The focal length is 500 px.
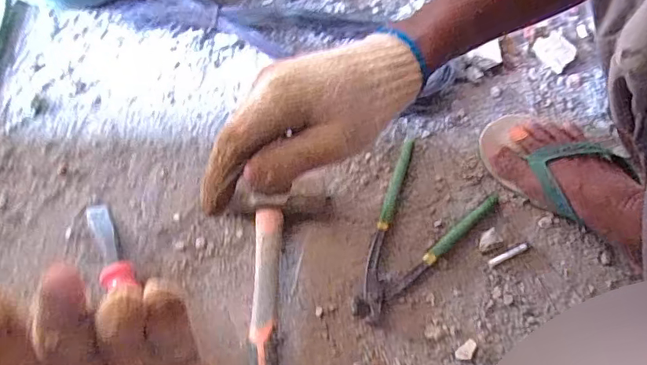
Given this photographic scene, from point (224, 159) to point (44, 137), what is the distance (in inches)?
14.82

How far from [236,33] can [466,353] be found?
0.465 metres

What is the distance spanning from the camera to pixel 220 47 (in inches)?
25.58

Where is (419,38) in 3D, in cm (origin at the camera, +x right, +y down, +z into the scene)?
(6.8, -10.2, 35.5)

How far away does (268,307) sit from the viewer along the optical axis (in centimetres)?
51.0

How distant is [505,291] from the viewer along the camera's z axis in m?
0.566

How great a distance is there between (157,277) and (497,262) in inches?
14.91

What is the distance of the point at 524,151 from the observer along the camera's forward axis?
1.999 feet

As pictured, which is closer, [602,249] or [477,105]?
[602,249]

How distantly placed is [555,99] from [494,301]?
0.300 m

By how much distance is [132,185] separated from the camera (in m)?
0.571

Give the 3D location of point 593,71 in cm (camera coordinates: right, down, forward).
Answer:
(37.4, -15.3, 69.4)

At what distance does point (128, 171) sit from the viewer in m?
0.576

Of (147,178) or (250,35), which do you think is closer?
(147,178)

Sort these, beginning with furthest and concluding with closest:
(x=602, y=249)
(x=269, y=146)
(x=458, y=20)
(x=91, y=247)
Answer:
(x=602, y=249) → (x=91, y=247) → (x=458, y=20) → (x=269, y=146)

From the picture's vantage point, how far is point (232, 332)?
0.524 meters

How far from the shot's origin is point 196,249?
54.7cm

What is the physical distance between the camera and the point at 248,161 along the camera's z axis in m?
0.309

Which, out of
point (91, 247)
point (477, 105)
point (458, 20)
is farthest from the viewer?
point (477, 105)

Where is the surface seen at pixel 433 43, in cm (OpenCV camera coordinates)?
(7.8, -9.9, 35.7)

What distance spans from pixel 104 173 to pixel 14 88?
0.152 m

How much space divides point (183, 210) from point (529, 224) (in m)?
0.405
